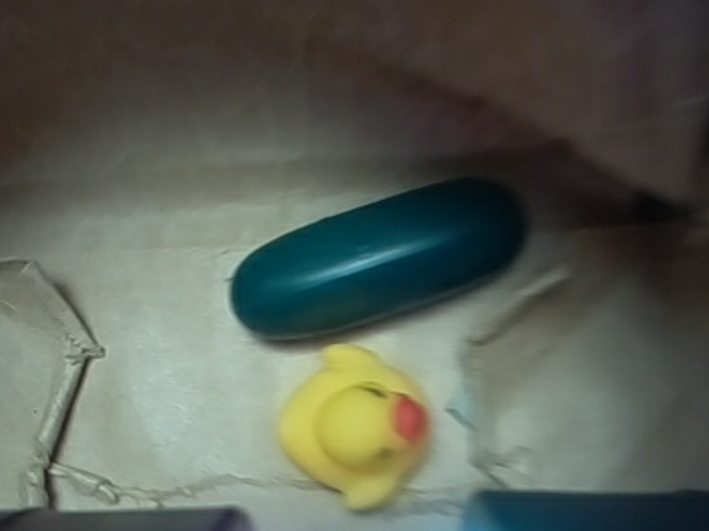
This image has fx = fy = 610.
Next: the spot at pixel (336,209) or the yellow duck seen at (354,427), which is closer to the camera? the yellow duck seen at (354,427)
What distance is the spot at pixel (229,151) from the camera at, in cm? approximately 16.0cm
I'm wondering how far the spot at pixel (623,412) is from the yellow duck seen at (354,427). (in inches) approximately 2.6in
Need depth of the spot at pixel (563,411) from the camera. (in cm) approximately 14.4cm
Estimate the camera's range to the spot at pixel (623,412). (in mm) approximately 143mm
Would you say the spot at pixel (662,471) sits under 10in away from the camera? yes
